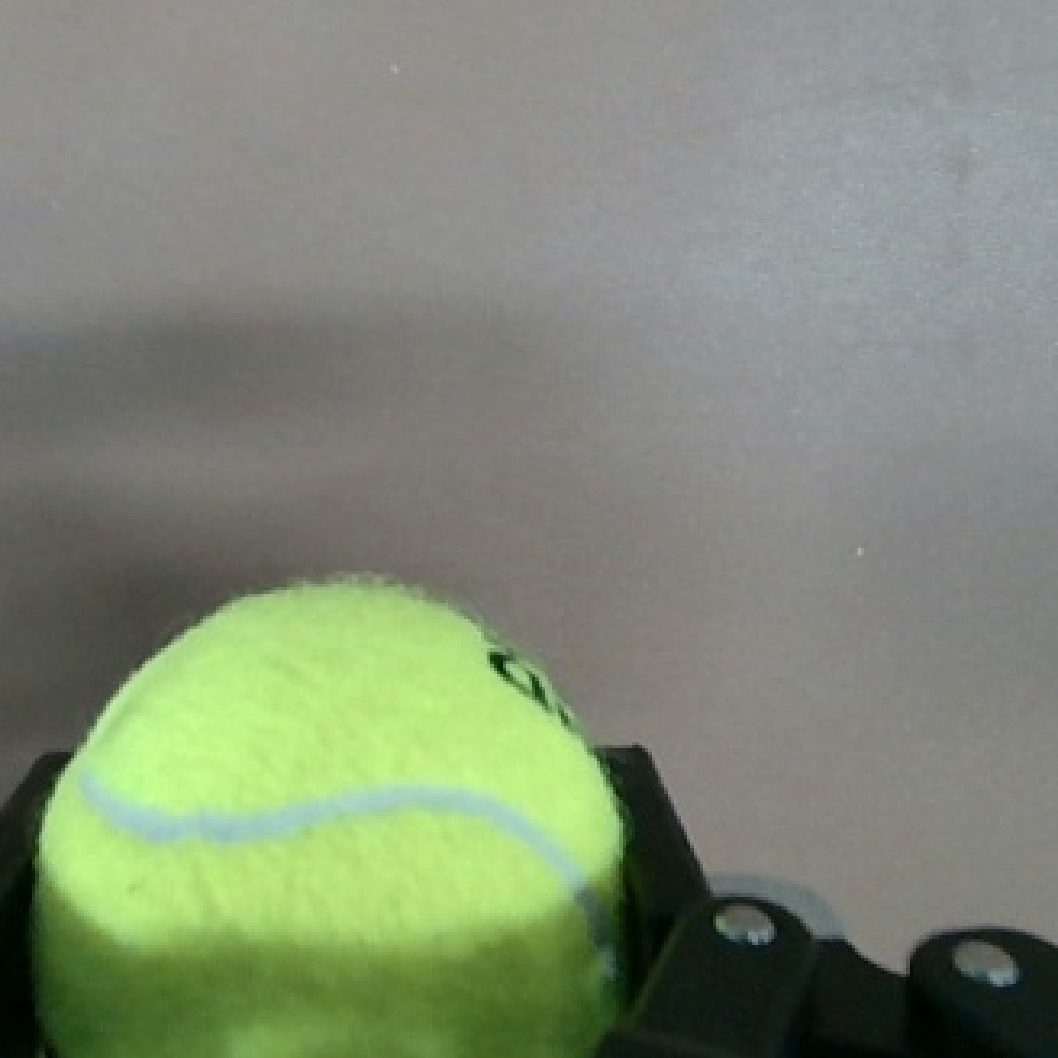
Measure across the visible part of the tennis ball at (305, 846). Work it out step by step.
Real span ~ 5.7 cm
Endpoints: (40, 846), (620, 846)
Span in pixels = 620 - 40 = 580 px
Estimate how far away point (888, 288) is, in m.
0.317
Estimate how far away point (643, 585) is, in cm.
32.7
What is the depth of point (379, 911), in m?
0.109
